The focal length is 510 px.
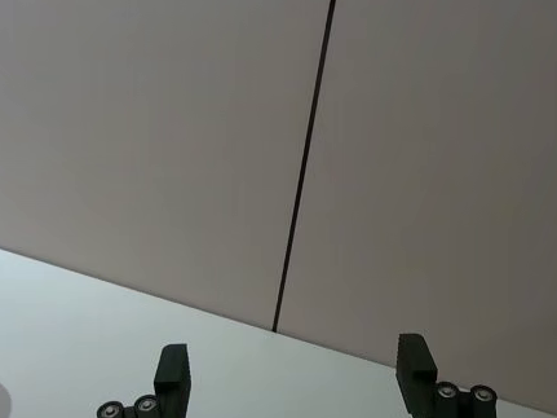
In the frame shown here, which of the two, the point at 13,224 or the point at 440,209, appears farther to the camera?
the point at 13,224

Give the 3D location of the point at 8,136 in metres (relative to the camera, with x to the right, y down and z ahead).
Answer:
(-0.273, -0.073, 0.515)

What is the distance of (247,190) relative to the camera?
18.21 inches

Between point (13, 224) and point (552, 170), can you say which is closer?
point (552, 170)

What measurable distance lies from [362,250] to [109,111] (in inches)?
10.44

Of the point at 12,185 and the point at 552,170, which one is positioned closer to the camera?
the point at 552,170

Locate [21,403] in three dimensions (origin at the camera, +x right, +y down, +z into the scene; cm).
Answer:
(-21.3, 16.1, 42.2)

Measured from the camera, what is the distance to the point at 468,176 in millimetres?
398

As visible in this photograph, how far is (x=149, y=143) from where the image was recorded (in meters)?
0.47

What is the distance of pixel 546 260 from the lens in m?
0.42

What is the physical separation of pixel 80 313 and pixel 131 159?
0.527ft

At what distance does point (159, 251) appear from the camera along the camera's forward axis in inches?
20.93

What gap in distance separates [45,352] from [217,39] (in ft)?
1.04

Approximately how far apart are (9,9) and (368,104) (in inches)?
12.71

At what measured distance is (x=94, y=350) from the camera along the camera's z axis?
473 millimetres

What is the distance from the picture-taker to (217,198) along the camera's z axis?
476 mm

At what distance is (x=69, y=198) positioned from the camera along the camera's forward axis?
1.741 ft

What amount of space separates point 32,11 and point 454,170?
0.38 m

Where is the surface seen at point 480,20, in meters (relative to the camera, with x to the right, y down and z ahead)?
(0.138, -0.130, 0.343)

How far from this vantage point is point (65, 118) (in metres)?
0.49

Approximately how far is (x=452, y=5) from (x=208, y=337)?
0.37 metres
